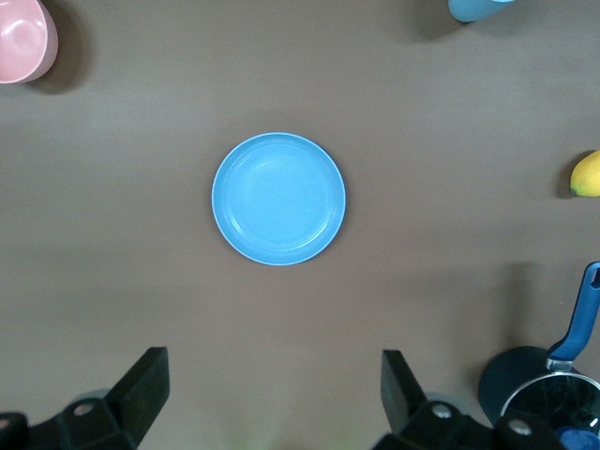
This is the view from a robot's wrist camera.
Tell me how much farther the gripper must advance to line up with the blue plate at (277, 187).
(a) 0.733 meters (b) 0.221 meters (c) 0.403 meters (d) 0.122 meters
c
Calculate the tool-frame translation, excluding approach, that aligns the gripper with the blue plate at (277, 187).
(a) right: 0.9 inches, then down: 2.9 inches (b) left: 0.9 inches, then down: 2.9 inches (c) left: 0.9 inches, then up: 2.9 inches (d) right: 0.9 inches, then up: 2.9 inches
c
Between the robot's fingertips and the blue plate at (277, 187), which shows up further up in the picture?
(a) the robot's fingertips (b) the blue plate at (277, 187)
b
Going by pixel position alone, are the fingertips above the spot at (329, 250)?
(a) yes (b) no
b
